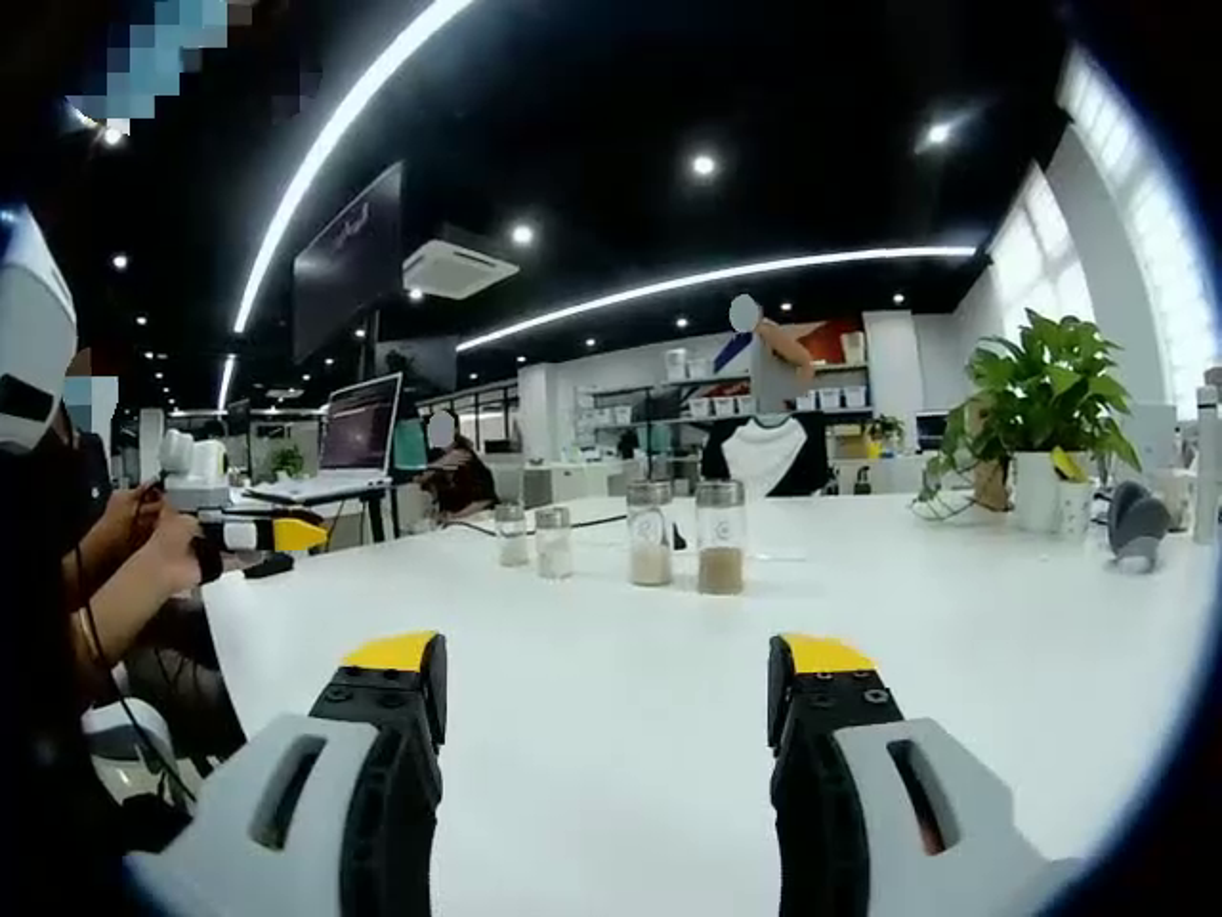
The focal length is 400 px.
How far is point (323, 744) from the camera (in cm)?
4.6
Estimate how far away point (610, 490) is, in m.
4.10
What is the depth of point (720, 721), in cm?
19.9
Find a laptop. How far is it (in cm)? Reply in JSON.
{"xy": [354, 459], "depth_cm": 84.8}
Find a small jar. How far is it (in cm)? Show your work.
Location: (718, 497)
Edges: (698, 538), (746, 537)
Apparent span = √((746 - 698)² + (538 - 537)²) = 48 px
True span ≈ 5.3 cm
Depth = focal length · true span / apparent span = 400 · 5.3 / 48 = 44.2 cm
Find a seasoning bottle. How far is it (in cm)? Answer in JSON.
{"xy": [652, 497], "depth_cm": 45.6}
